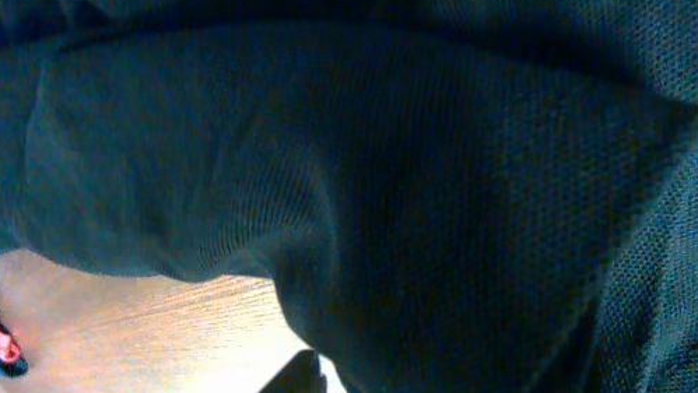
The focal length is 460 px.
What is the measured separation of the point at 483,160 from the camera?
0.065 metres

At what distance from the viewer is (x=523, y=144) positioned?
6.3cm

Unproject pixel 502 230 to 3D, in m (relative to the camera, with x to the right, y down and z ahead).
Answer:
(0.022, 0.005, 0.063)

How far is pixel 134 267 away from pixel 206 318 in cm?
8.7

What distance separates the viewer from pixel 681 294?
0.263 feet

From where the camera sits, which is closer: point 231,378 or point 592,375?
point 592,375

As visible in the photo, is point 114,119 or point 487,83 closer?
point 487,83

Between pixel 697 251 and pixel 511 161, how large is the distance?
1.72 inches

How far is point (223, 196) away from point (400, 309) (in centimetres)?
4.7

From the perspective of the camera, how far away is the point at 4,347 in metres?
0.519

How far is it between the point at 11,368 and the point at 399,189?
65.2cm

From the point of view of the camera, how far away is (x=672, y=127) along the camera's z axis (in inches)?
2.26

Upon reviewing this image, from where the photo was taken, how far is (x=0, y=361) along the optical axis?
528 mm

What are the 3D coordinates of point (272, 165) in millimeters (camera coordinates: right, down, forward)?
(-14, -6, 88)

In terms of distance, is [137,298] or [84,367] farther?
[84,367]

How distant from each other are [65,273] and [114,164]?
228 mm

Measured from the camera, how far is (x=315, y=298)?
0.278ft

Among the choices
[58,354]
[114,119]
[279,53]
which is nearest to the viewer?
[279,53]

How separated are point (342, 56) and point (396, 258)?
0.123 ft

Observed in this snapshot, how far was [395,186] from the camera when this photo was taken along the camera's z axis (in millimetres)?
73

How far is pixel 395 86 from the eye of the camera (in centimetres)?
7.6

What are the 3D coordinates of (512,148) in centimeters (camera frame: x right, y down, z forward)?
(2.4, -0.7, 6.4)

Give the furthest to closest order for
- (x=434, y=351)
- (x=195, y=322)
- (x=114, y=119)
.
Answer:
(x=195, y=322)
(x=114, y=119)
(x=434, y=351)
